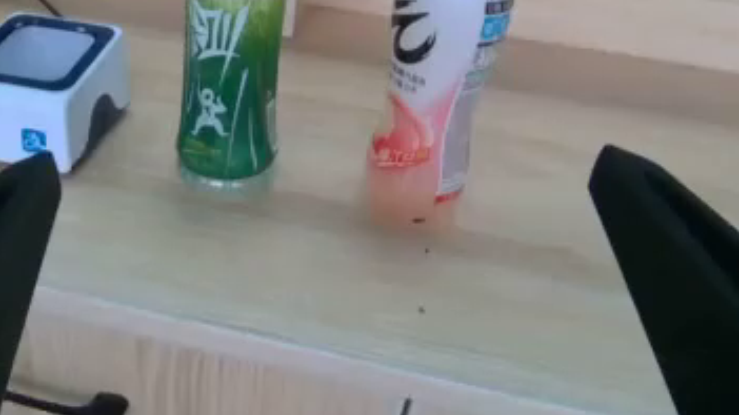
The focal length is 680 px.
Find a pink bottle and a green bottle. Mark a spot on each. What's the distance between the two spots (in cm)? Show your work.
Pink bottle: at (441, 51), depth ≈ 37.0 cm
Green bottle: at (232, 22), depth ≈ 38.8 cm
Offset across the image ≈ 11.6 cm
Depth offset = 38.8 − 37.0 = 1.8 cm
Straight-line distance = √(offset across the image² + depth offset²) = √(11.6² + 1.8²) = 11.7 cm
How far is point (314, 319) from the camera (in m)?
0.407
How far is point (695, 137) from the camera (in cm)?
59.4
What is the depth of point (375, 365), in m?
0.387
